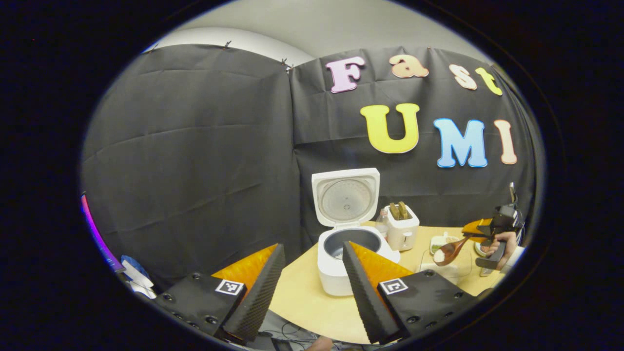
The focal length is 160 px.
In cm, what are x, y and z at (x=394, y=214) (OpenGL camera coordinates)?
(38.9, -19.5, -65.0)

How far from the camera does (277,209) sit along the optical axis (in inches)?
40.46

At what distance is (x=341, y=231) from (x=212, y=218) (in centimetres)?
64.0

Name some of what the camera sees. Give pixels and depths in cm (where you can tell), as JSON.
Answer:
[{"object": "rice cooker", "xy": [332, 276], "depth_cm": 34.9}, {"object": "yellow table", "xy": [312, 297]}]

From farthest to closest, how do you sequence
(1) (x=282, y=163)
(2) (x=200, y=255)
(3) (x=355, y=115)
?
(1) (x=282, y=163), (3) (x=355, y=115), (2) (x=200, y=255)

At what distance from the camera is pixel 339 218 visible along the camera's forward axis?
24.99 inches

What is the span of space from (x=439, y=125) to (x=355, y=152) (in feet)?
1.927

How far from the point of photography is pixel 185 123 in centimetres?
51.6

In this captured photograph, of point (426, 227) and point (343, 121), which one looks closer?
point (426, 227)

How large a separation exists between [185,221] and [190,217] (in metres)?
0.038

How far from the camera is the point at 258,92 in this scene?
0.887 meters

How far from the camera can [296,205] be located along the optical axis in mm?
1185

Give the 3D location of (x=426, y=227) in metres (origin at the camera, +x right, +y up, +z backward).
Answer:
(0.681, -0.333, -0.698)

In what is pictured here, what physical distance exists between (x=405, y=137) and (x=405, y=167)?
20.7 cm

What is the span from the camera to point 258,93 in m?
0.887

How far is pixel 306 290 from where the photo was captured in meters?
0.434

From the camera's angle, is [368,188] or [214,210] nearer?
[368,188]

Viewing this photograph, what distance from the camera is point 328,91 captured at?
38.86 inches
